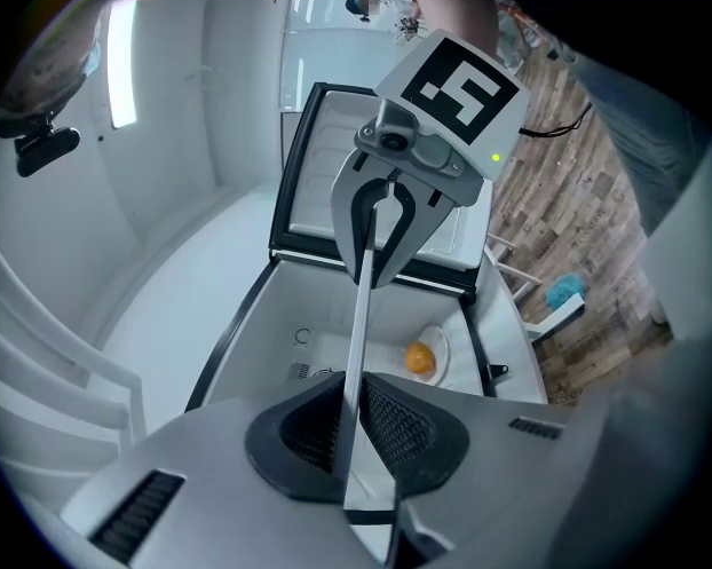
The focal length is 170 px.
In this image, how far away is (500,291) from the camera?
28.8 centimetres

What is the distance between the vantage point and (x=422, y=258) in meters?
0.314

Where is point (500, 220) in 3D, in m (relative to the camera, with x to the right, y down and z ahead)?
(1.113, -0.496, 1.067)

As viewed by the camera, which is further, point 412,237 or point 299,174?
point 299,174

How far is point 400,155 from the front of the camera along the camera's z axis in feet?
0.349

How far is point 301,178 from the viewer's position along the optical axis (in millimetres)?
291

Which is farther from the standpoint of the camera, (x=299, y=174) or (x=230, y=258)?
(x=230, y=258)

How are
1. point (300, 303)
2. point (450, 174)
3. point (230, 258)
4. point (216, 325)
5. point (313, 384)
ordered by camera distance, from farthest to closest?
point (230, 258) > point (216, 325) > point (300, 303) > point (450, 174) > point (313, 384)

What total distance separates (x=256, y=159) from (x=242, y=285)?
78.24 inches

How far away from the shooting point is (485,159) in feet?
0.277

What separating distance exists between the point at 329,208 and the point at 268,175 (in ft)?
7.525

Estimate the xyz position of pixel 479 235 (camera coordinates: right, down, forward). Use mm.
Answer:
(230, -93, 280)

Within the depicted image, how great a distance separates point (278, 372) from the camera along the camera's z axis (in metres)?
0.359

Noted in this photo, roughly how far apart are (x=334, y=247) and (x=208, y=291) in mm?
877

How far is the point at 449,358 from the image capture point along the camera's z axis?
0.321m

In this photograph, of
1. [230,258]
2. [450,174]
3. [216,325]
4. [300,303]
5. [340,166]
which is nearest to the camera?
[450,174]

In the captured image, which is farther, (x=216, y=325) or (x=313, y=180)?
(x=216, y=325)

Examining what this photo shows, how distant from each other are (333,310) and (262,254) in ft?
2.667

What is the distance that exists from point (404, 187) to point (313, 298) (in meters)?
0.324

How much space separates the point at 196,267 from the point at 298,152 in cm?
104.8

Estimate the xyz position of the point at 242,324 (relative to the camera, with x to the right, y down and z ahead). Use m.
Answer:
(-0.174, 0.061, 0.231)

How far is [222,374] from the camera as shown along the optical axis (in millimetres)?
181

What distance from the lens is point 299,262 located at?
0.340m
